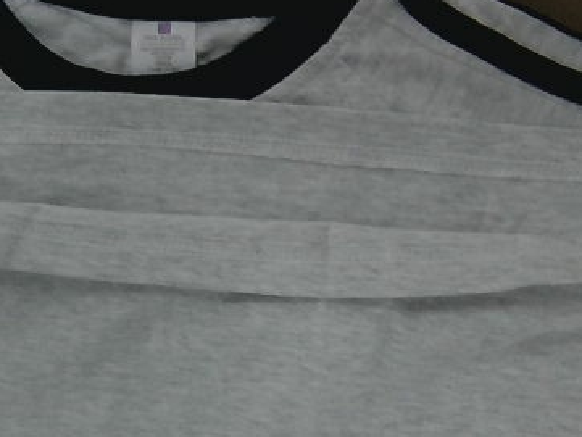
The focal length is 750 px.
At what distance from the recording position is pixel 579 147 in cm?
30.3

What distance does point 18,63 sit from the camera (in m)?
0.30

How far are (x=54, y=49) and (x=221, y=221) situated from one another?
0.10 metres

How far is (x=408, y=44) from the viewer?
299 mm

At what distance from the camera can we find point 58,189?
300mm

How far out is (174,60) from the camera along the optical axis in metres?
0.30

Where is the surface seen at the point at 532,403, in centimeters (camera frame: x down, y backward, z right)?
(7.4, -30.8, 9.6)

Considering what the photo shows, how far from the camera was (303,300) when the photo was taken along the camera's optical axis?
0.997 ft

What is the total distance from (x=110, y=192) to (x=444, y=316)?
0.14 metres

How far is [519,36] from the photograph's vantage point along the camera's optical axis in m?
0.30

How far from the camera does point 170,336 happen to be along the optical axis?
30.4 centimetres

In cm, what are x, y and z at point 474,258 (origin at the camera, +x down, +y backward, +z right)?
(1.6, -30.2, 7.2)

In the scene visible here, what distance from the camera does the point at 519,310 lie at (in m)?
0.30

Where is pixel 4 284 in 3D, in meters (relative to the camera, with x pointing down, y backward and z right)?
(0.027, -0.300, -0.118)

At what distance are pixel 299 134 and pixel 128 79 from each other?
73mm

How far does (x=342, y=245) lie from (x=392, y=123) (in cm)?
5.3

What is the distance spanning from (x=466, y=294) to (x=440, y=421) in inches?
2.07
